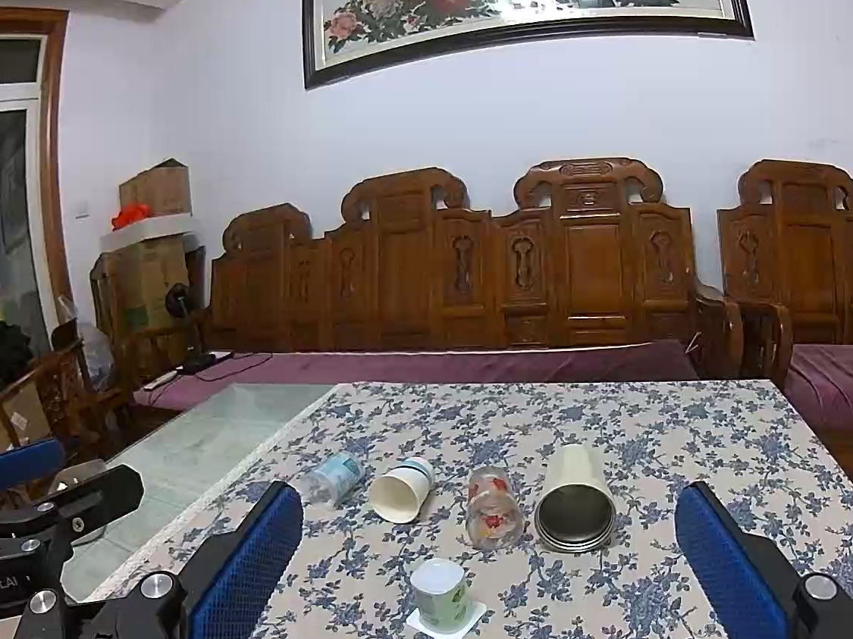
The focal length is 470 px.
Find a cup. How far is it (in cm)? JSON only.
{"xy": [396, 496], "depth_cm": 57.0}
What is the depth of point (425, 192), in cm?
167.1
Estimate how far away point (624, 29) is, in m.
1.331
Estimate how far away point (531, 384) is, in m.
0.983
